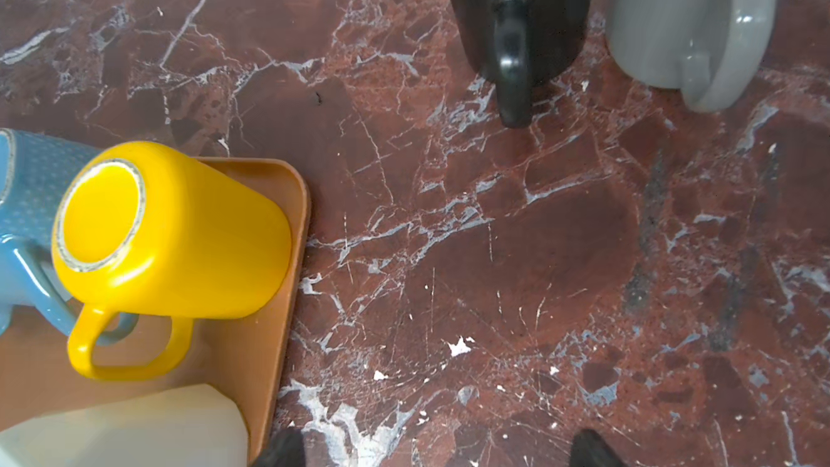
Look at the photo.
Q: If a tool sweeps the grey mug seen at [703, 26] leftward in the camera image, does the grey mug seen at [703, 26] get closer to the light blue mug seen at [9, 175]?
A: yes
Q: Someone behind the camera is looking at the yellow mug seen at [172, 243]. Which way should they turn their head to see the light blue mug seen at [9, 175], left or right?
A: left
